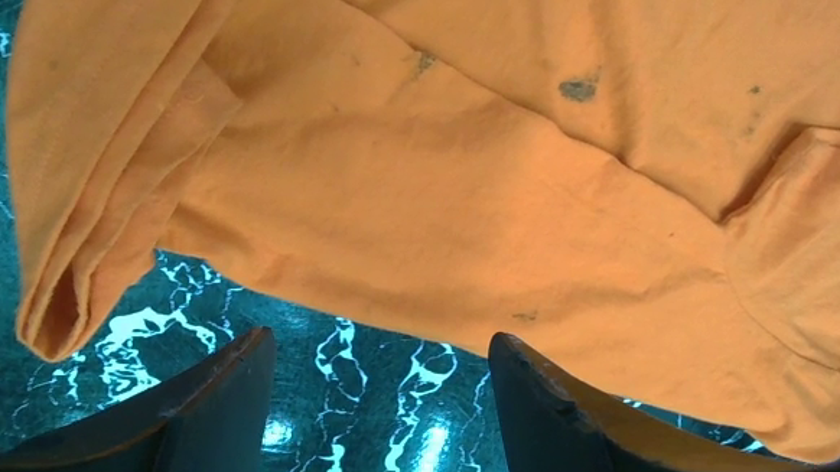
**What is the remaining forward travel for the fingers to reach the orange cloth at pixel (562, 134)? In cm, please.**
12.3 cm.

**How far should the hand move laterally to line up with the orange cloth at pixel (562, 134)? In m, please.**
0.077 m to the right.

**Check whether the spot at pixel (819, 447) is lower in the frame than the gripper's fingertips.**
Yes.

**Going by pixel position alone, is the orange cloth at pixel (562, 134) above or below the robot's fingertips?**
Above.

